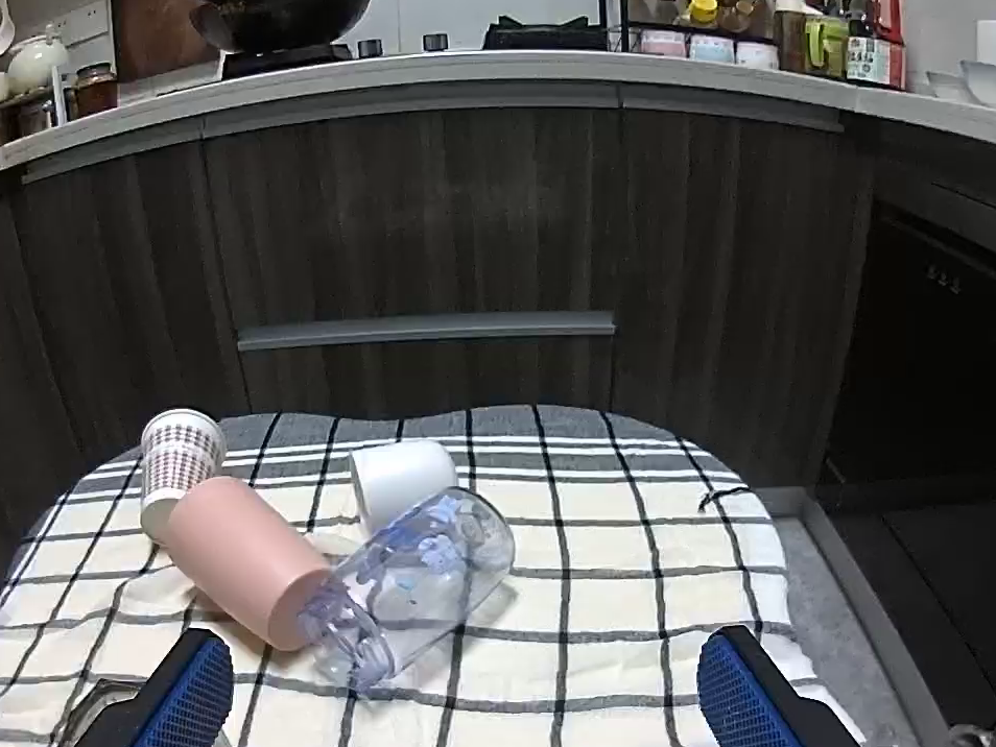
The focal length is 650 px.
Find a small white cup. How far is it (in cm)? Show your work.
Location: (400, 475)
Endpoints: (355, 495), (452, 461)
Apparent size = sqrt((452 - 355)^2 + (495 - 461)^2) = 103 px
Actual size ≈ 6.9 cm
Depth = focal length * actual size / apparent size = 650 * 6.9 / 103 = 43.5 cm
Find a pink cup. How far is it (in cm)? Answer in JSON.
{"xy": [226, 536], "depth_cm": 36.3}
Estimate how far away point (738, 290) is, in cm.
92.0
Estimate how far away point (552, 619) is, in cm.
38.2
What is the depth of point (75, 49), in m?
1.118
